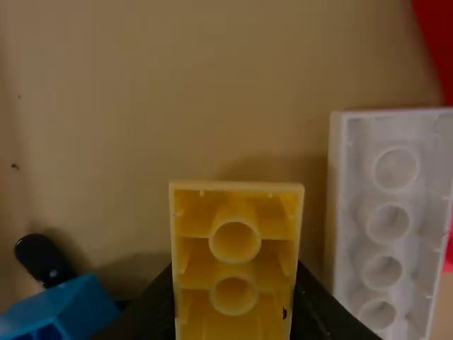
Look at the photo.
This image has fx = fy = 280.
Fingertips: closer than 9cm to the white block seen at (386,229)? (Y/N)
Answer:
Y
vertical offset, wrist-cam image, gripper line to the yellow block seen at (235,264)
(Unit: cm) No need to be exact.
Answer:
up: 2cm
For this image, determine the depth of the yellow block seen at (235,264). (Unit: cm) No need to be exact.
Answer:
7cm
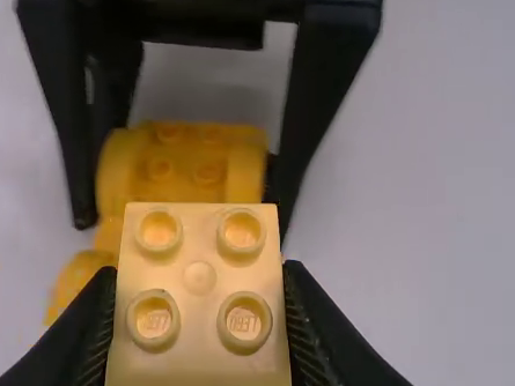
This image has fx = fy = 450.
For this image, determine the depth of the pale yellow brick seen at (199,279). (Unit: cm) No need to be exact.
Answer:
9cm
